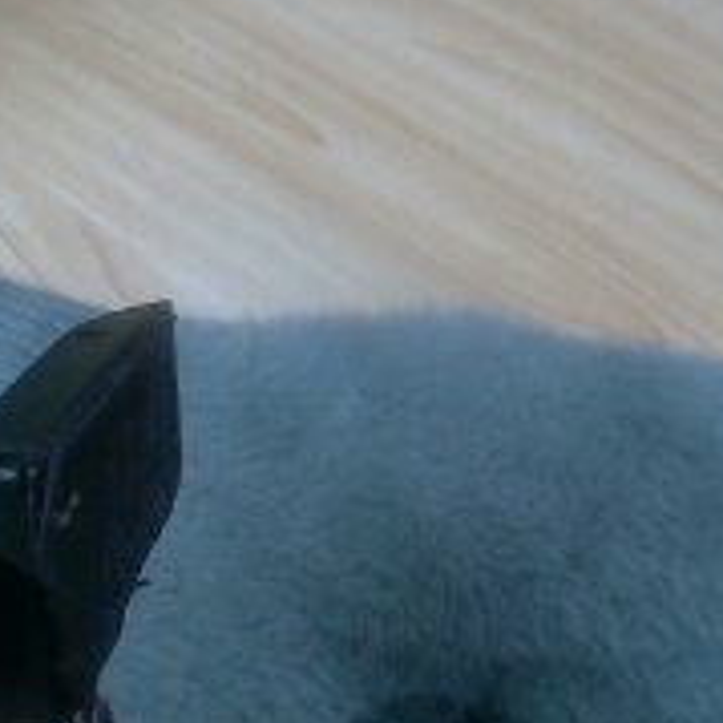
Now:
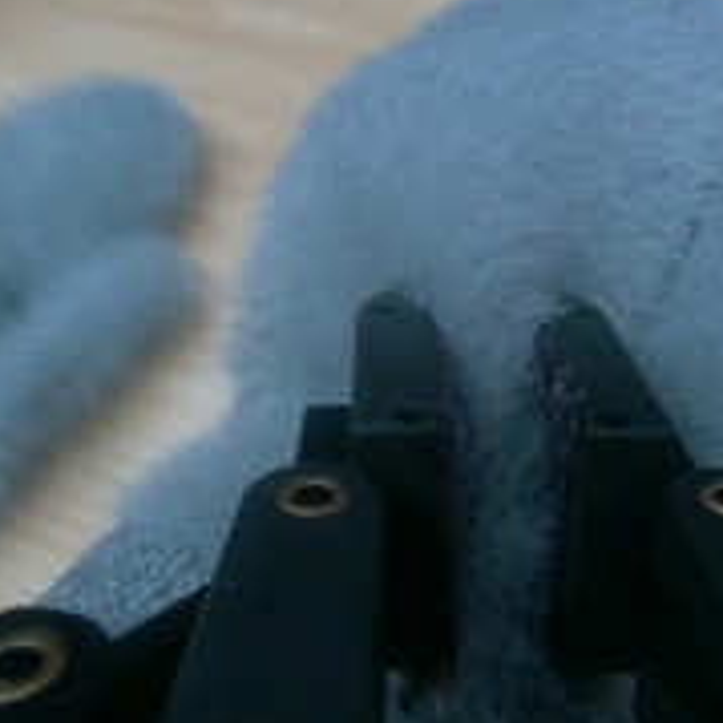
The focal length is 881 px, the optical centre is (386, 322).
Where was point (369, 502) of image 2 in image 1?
on the gripper
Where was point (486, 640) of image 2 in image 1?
moved
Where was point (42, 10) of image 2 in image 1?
[70, 58]
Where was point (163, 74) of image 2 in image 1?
[205, 234]
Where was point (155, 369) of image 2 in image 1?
out of view
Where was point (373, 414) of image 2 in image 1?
on the gripper
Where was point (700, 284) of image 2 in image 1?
out of view
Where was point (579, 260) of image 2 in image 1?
out of view
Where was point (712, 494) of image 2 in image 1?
on the gripper
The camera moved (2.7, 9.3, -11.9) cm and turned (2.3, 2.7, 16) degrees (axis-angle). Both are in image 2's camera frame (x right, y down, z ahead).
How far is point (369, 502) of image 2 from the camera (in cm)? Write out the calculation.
Match in image 1: it moves with the camera, so can't triangulate
Estimated depth ~ 7.0 cm
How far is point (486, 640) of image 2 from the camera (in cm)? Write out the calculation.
Match in image 1: it moved, so can't triangulate
Estimated depth ~ 8.6 cm
